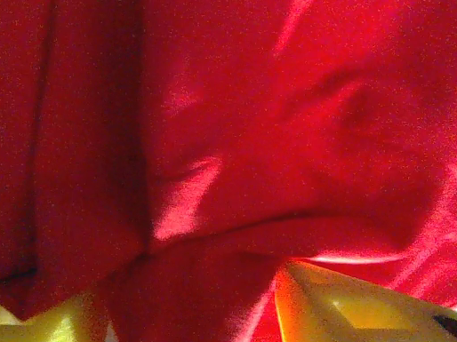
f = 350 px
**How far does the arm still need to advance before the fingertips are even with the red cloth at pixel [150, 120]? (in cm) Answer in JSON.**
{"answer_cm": 1.1}

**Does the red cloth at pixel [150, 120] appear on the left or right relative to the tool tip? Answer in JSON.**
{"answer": "left"}

